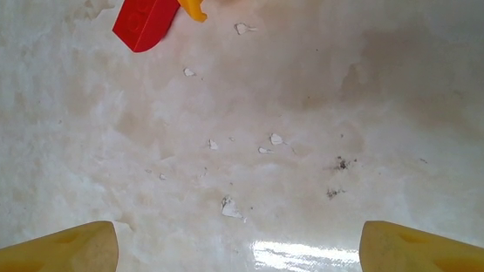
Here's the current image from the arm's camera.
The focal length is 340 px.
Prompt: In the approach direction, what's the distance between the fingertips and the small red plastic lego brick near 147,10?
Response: Approx. 17.5 cm

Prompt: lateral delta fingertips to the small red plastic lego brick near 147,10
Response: Left: 6.1 cm

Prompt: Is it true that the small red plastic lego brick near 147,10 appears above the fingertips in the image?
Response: Yes

